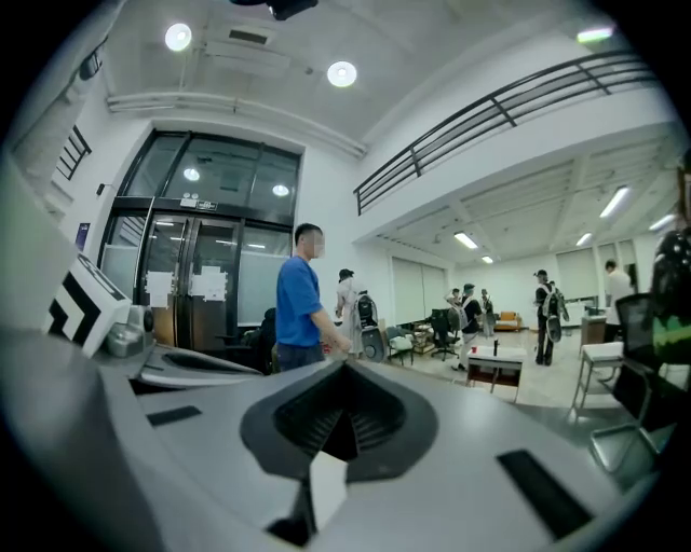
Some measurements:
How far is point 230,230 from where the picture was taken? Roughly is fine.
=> About 2.40 meters.
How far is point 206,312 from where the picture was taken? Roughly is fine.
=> About 2.07 meters.
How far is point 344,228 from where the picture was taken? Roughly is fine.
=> About 3.30 meters.
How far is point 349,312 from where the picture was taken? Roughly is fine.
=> About 2.05 meters.
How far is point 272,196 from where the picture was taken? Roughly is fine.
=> About 2.87 meters.
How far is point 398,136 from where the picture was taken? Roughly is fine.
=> About 2.56 meters.
